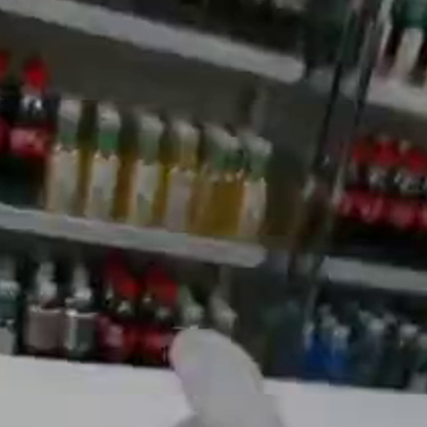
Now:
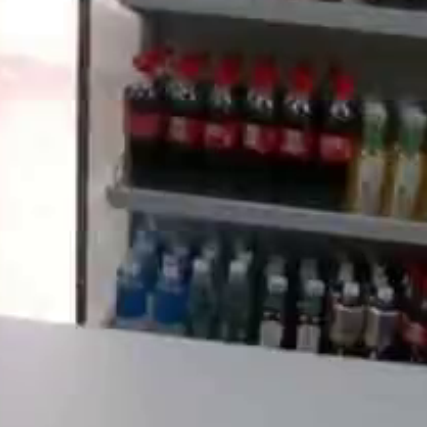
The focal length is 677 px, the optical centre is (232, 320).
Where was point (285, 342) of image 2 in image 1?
out of view
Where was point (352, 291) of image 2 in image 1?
[48, 292]
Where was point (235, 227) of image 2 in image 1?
out of view
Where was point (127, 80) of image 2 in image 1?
out of view
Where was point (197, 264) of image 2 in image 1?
out of view
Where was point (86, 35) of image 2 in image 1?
out of view
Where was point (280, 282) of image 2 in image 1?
out of view
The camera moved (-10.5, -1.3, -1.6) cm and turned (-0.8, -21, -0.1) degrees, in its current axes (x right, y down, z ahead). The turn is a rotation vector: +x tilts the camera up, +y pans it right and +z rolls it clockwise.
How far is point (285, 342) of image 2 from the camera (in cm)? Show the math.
In image 1: out of view, so can't triangulate
Depth by eye ≈ 140.5 cm
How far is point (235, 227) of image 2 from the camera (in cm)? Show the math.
In image 1: out of view, so can't triangulate
Depth by eye ≈ 153.1 cm
